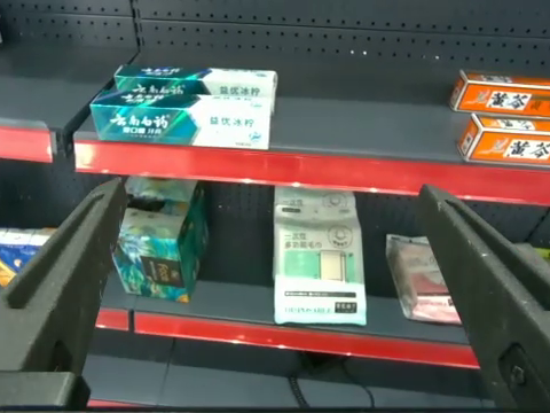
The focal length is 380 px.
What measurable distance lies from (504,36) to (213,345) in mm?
941

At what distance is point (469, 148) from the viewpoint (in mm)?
452

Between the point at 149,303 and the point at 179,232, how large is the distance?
0.190 metres

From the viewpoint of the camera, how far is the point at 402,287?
781 mm

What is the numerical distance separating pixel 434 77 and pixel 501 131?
24.0 cm

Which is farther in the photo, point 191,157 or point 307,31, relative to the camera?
point 307,31

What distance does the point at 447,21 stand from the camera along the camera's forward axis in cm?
63.0

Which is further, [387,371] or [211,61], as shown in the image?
[387,371]

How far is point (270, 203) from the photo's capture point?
0.878 metres

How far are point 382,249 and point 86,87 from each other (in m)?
0.682

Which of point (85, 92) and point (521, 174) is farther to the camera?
point (85, 92)

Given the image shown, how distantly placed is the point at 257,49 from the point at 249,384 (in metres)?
0.801

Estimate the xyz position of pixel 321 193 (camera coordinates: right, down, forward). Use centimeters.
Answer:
(9.8, -2.7, 81.0)

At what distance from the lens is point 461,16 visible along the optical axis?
0.625 m

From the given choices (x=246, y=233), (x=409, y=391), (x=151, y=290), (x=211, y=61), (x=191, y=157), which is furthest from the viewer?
(x=409, y=391)

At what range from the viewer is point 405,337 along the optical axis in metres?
0.714

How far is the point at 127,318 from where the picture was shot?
689mm

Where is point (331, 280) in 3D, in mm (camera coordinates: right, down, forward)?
(107, 142, 721)

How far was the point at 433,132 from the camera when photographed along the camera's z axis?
498 millimetres

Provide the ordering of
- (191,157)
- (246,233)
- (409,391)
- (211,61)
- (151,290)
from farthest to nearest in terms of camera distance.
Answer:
(409,391)
(246,233)
(151,290)
(211,61)
(191,157)

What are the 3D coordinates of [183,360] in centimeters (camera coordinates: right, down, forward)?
(-24.5, 41.5, 98.2)

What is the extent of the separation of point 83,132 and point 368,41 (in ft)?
1.572

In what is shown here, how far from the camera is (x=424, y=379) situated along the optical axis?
41.82 inches
